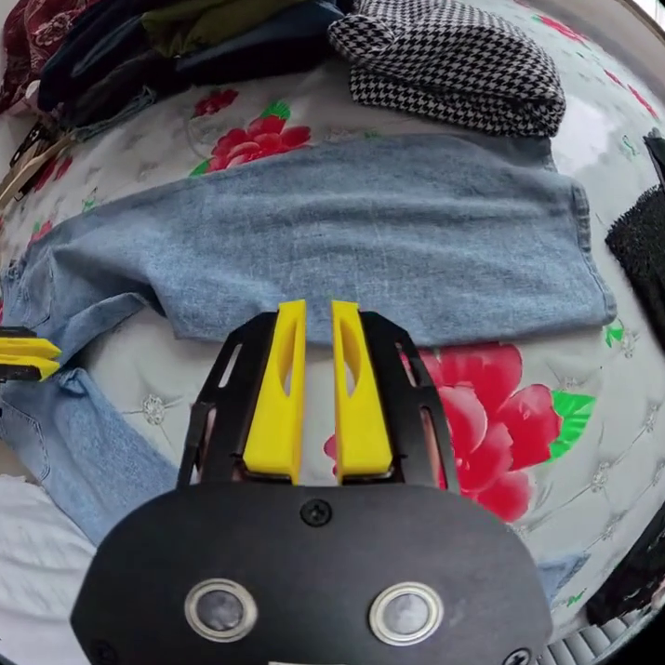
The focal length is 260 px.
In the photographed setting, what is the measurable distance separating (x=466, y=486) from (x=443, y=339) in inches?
4.94

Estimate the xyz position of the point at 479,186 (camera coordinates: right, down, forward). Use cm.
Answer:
(14.9, -13.9, 21.2)

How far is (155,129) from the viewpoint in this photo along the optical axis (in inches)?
11.56

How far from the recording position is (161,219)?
0.249 metres

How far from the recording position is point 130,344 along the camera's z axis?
0.239m

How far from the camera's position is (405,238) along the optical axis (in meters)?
0.214

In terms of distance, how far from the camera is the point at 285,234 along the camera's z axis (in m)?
0.230

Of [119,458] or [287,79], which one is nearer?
[119,458]

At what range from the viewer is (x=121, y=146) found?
30.2cm

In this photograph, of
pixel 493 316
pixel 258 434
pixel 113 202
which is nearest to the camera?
pixel 258 434

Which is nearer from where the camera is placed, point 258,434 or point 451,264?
point 258,434

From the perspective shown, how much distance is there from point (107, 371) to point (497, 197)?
0.469 meters

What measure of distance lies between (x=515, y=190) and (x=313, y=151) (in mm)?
218

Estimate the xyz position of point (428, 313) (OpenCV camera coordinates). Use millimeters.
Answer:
(77, -14, 204)

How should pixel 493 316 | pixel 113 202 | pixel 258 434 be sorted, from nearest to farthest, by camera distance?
1. pixel 258 434
2. pixel 493 316
3. pixel 113 202

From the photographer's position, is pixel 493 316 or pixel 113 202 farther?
pixel 113 202

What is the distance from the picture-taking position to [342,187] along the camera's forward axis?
0.230m

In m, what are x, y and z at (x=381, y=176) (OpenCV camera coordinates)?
(0.051, -0.150, 0.224)

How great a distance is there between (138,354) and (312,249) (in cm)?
21.9

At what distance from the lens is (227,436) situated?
65 mm

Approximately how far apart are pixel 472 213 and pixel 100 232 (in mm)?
442

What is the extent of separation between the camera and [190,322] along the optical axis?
214 mm

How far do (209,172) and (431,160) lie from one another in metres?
0.256
